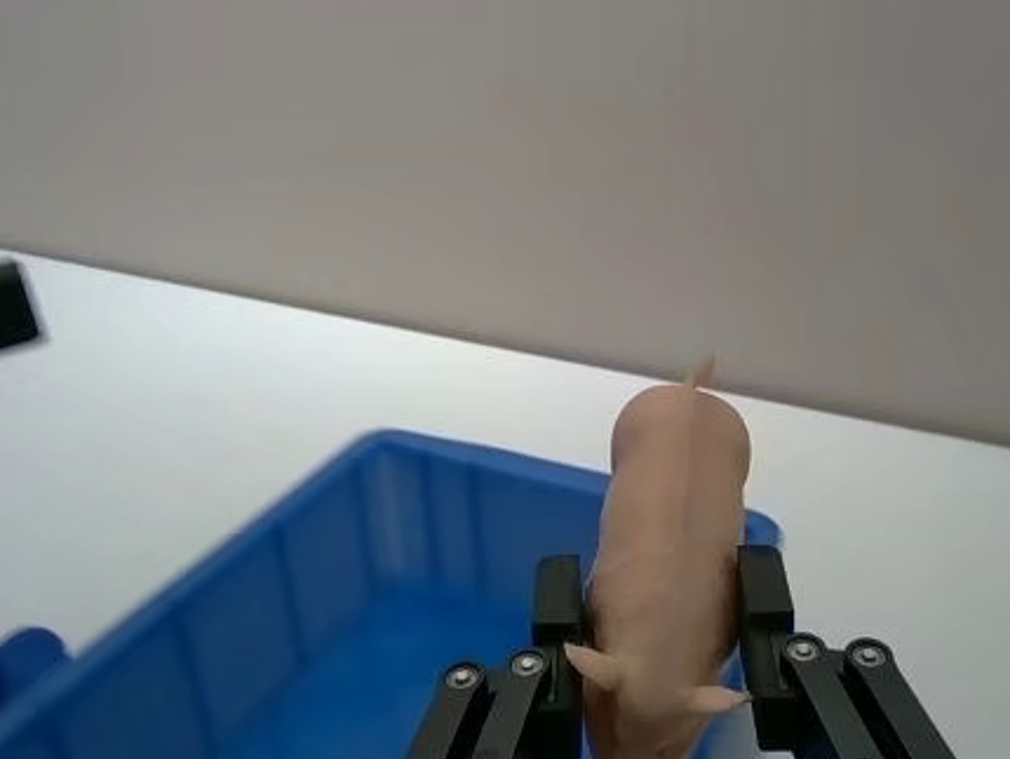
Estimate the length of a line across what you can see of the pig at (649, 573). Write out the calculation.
Real size ≈ 2.4 cm
Endpoints: (592, 571), (730, 578)
Size in the image = √((730 - 592)² + (578 - 571)²) = 138 px
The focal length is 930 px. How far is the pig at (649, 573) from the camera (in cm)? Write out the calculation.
Depth = focal length · real size / size in the image = 930 · 2.4 / 138 = 16.2 cm
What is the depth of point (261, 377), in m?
0.585
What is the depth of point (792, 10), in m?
0.480
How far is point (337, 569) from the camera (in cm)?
36.7
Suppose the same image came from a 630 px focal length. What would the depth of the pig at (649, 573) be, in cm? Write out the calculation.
Depth = focal length · real size / size in the image = 630 · 2.4 / 138 = 11.0 cm
